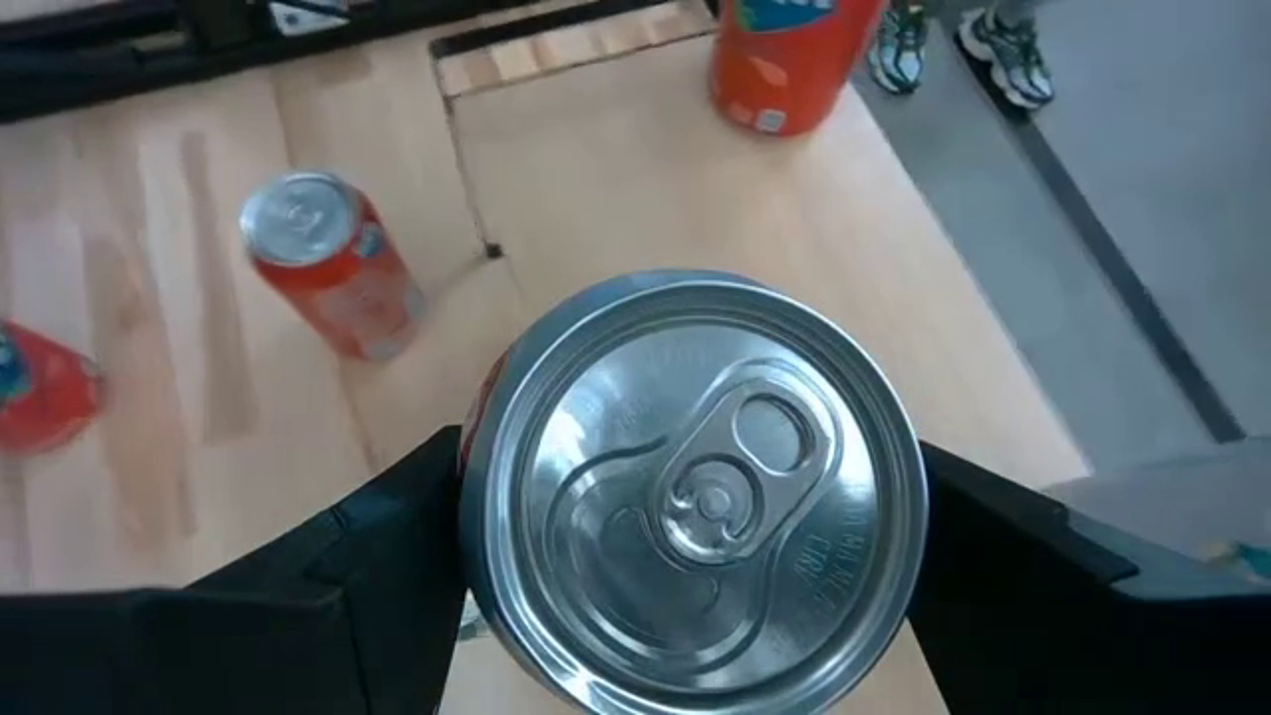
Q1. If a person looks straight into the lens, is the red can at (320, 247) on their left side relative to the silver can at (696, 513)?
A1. No.

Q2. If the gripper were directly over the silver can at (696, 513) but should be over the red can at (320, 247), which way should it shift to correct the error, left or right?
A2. Left.

